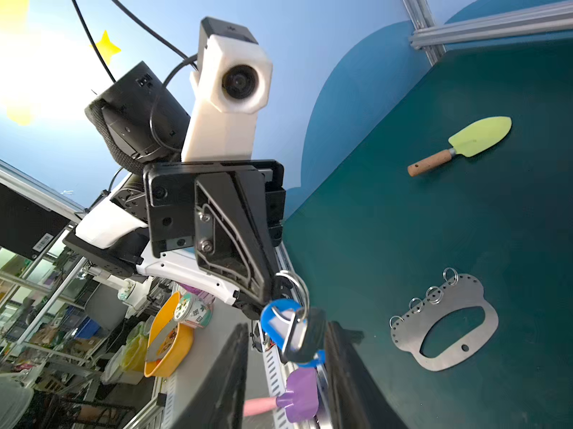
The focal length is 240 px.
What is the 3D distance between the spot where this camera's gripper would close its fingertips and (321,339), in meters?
0.019

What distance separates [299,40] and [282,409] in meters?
0.777

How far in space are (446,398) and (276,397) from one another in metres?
0.281

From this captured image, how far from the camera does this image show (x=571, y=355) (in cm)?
27.3

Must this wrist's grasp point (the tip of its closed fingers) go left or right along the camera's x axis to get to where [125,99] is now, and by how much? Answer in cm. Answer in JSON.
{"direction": "left", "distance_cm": 11.9}

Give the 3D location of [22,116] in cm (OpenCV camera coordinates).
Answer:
(-60.8, -21.3, 53.4)

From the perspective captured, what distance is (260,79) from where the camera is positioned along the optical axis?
12.6 centimetres

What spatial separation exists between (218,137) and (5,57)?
695 millimetres

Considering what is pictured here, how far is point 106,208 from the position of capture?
301 mm

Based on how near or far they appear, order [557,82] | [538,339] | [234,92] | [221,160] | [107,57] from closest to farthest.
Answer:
[234,92], [221,160], [538,339], [557,82], [107,57]

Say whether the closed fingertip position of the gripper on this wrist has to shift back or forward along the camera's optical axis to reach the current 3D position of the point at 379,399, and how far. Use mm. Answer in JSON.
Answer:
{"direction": "back", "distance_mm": 34}

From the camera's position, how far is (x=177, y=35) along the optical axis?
0.537 metres

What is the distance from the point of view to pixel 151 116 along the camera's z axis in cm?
18.2

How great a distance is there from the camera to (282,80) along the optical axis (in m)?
0.642

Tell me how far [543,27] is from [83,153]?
101.9 centimetres

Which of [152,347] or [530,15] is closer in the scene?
[530,15]

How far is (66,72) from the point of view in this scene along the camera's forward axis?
0.517m

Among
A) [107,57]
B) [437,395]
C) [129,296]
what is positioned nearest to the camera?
[437,395]

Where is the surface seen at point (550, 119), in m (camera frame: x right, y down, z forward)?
(0.444, -0.150, 0.397)

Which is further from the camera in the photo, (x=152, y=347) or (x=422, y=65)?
(x=152, y=347)

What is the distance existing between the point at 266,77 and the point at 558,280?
0.414 metres

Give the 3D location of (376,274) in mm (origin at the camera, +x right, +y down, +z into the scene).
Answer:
(173, 105, 477)

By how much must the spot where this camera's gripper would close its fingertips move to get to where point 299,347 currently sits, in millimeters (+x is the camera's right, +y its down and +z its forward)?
(7, 7, 5)

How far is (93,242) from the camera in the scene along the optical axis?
37.8 cm

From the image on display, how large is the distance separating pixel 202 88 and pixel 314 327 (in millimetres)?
125

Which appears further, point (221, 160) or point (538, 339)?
point (538, 339)

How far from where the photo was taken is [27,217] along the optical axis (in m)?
0.686
